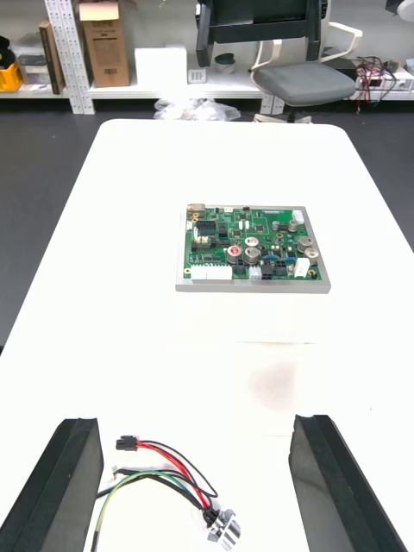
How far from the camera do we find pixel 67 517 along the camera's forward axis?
0.288ft

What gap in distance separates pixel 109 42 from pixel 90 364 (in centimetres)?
244.1

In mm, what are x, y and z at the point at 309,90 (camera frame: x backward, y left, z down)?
(-1806, -565, -991)

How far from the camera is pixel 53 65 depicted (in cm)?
222.6

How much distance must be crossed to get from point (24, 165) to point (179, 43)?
151.1 centimetres

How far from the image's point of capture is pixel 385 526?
7.9cm

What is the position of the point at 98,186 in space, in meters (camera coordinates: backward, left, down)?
(-0.798, 0.249, -0.208)

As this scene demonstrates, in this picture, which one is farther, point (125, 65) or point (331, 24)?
point (125, 65)

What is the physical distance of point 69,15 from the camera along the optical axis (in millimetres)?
2073

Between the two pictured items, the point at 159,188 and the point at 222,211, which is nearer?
the point at 222,211

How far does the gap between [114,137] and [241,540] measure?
0.956m

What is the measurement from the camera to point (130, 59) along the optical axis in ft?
8.371

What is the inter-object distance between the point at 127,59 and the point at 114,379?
2.710m

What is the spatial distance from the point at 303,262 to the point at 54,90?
2.597m

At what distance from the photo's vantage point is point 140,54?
2.264m

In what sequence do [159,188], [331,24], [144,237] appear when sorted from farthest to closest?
[331,24] → [159,188] → [144,237]

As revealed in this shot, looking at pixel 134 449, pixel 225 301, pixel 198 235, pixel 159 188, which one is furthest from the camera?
pixel 159 188

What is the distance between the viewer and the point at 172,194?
786 mm

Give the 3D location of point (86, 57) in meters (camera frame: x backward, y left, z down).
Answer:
(-2.343, 0.822, -1.524)

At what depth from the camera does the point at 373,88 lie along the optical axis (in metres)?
2.557

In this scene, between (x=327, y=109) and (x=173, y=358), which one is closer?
(x=173, y=358)

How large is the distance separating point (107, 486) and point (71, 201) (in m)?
0.580

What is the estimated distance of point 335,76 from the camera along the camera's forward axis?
6.449ft
